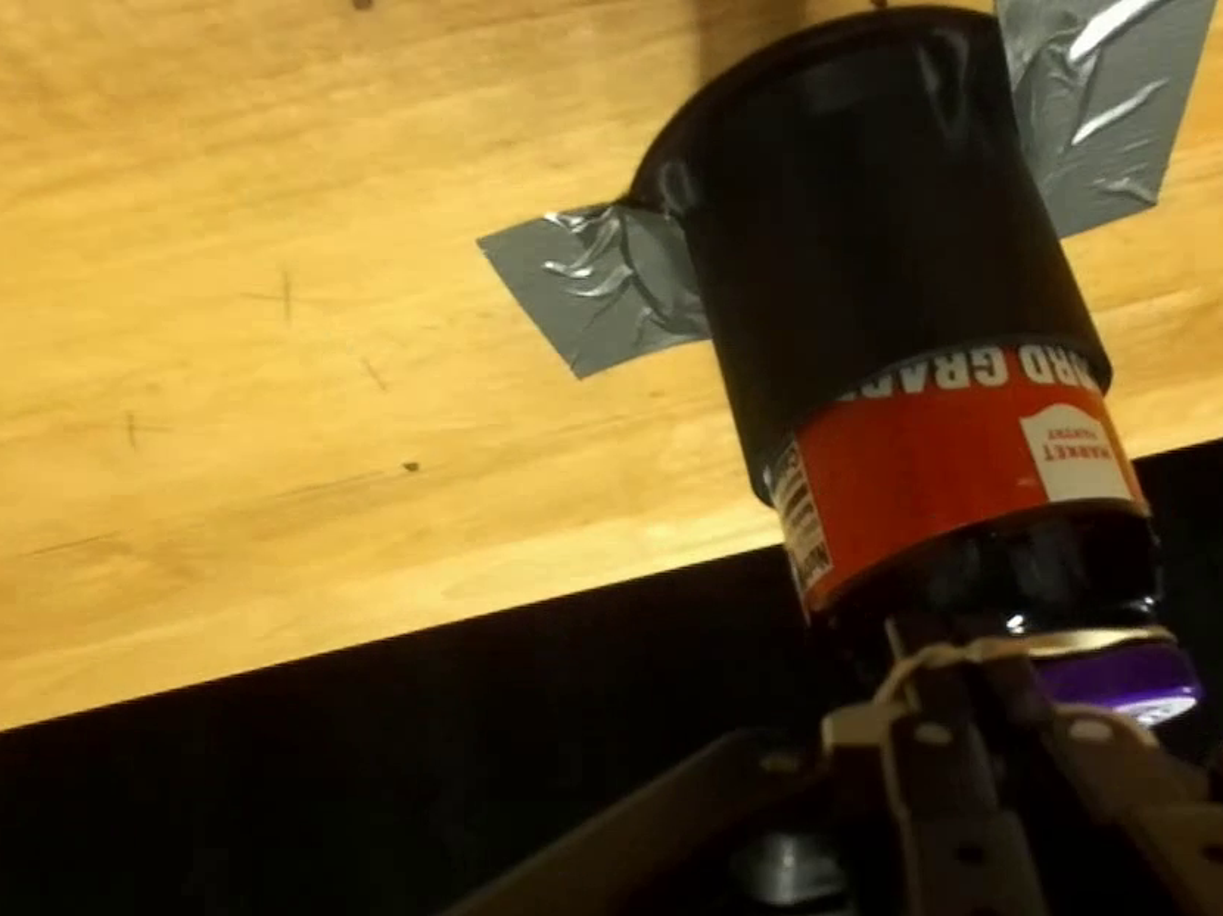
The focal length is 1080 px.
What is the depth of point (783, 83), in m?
0.21
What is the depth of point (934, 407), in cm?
19.7
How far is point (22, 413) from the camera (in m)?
0.26
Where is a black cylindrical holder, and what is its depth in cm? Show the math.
Position in the image: (836, 171)
Endpoints: (701, 293), (1033, 184)
Size in the image = sqrt((1033 - 701)^2 + (293 - 184)^2) = 349 px
True size: about 7.3 cm
Depth = focal length * true size / size in the image = 1080 * 7.3 / 349 = 22.6 cm
